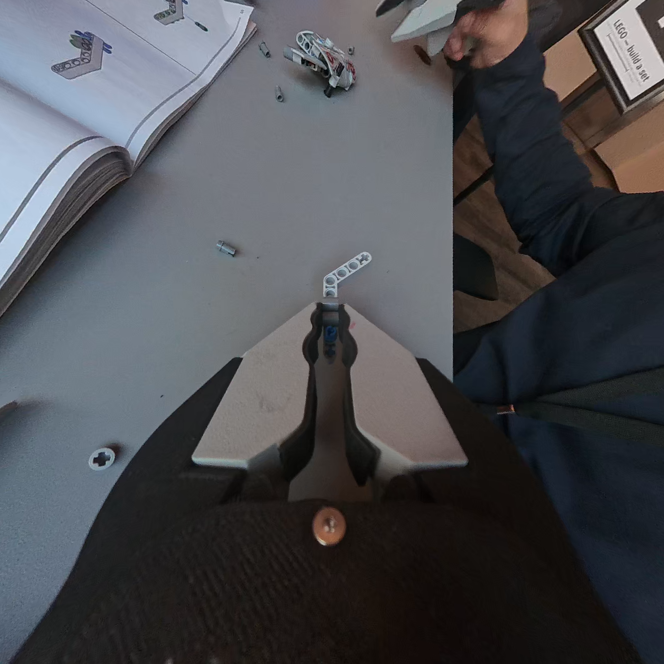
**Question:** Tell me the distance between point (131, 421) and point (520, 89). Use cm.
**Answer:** ~54.1 centimetres

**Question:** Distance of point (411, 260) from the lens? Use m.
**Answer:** Maybe 0.237 metres.

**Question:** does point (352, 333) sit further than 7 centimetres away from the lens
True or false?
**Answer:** true

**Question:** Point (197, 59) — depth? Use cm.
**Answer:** About 18.7 centimetres from the camera.

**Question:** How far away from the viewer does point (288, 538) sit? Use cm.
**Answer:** That's 4.8 centimetres.

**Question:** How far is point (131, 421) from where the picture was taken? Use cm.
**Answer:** It's 11.1 centimetres away.

